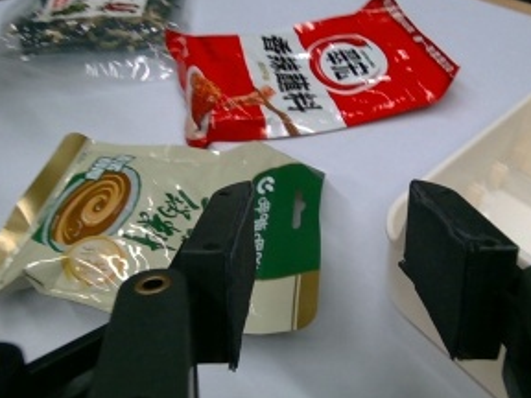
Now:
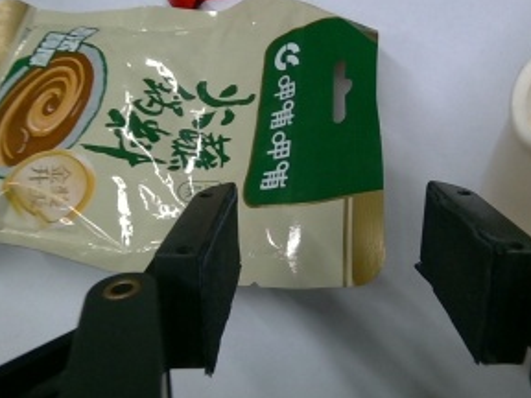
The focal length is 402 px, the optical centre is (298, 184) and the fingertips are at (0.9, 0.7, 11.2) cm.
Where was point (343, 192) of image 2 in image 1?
[295, 271]
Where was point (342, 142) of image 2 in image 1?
[296, 241]
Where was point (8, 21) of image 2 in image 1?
[71, 148]
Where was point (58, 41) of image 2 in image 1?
[106, 163]
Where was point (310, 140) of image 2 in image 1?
[276, 239]
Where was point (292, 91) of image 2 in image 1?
[267, 207]
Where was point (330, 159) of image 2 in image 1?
[289, 251]
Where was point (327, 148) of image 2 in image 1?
[286, 244]
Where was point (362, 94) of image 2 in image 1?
[311, 211]
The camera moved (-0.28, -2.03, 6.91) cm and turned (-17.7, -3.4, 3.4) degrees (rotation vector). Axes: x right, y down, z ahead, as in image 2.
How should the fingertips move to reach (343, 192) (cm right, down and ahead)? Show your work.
Same point in image 1: (295, 271)
Lens distortion: small
Corrected for the turn = (295, 271) rotated by (17.7, 3.4, -3.4) degrees = (320, 145)
Parallax in y = 145 - 192 = -47 px
Pixels from centre = 145 - 184 = -39 px
Depth = (focal length × move down - pixels from centre × move ahead) / parallax = (402 × (-2.03) - (-39) × 6.91) / (-47) = (-816.06 - (-269.49)) / (-47) = -546.57 / (-47) = 11.6 cm
Right of the camera = (x - centre x) × depth / focal length = (343 - 298) × 11.6 / 402 = 1.3 cm
Down from the camera = (y - centre y) × depth / focal length = (192 - 184) × 11.6 / 402 = 0.2 cm
Offset = (right, down, depth) - fingertips = (1.3, 0.2, 11.6) - (0.9, 0.7, 11.2) = (0.4, -0.5, 0.4) cm
Between the fingers? yes
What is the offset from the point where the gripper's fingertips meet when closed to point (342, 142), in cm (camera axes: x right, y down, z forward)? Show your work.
Same point in image 1: (296, 241)
Lens distortion: small
Corrected for the turn = (296, 241) rotated by (17.7, 3.4, -3.4) degrees = (320, 115)
Parallax in y = 115 - 142 = -27 px
Pixels from centre = 115 - 184 = -69 px
Depth = (focal length × move down - pixels from centre × move ahead) / parallax = (402 × (-2.03) - (-69) × 6.91) / (-27) = (-816.06 - (-476.79)) / (-27) = -339.27 / (-27) = 12.6 cm
Right of the camera = (x - centre x) × depth / focal length = (342 - 298) × 12.6 / 402 = 1.4 cm
Down from the camera = (y - centre y) × depth / focal length = (142 - 184) × 12.6 / 402 = -1.3 cm
Offset = (right, down, depth) - fingertips = (1.4, -1.3, 12.6) - (0.9, 0.7, 11.2) = (0.5, -2.0, 1.4) cm
Between the fingers? no
